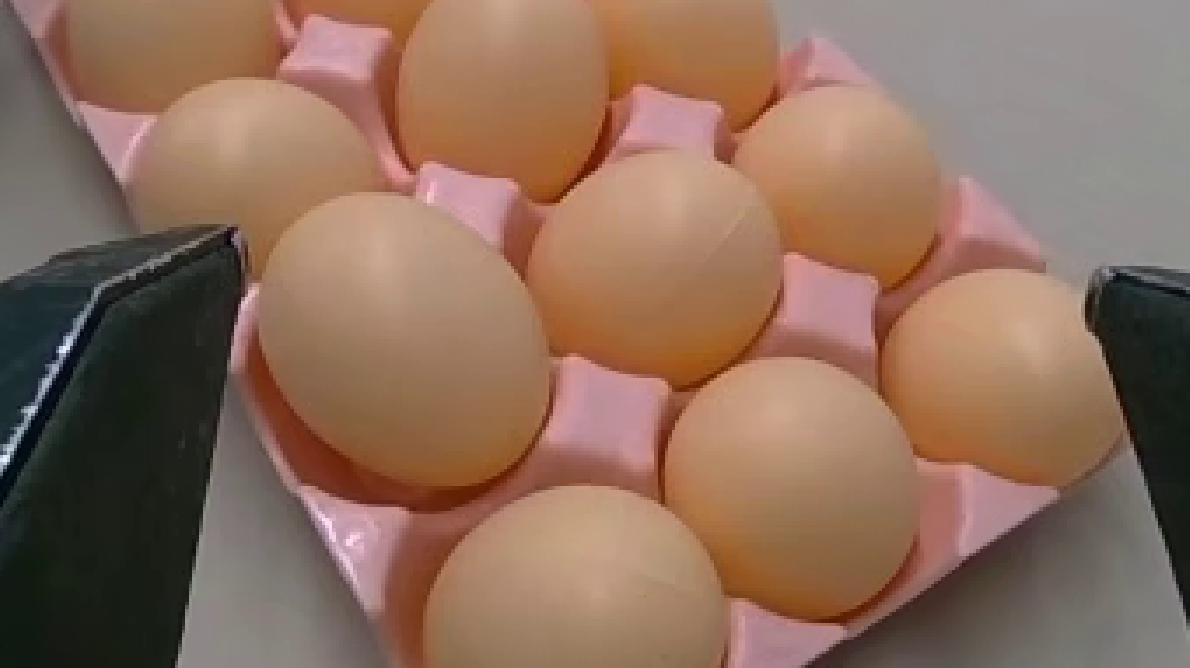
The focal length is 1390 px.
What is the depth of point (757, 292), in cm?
22.7
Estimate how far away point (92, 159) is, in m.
0.29
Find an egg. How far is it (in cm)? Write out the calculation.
Pixel: (572, 624)
Endpoints: (421, 633), (726, 633)
Apparent span = 726 - 421 = 305 px
True span: about 4.2 cm
Depth = focal length * true span / apparent span = 1390 * 4.2 / 305 = 19.1 cm
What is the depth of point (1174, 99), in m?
0.33
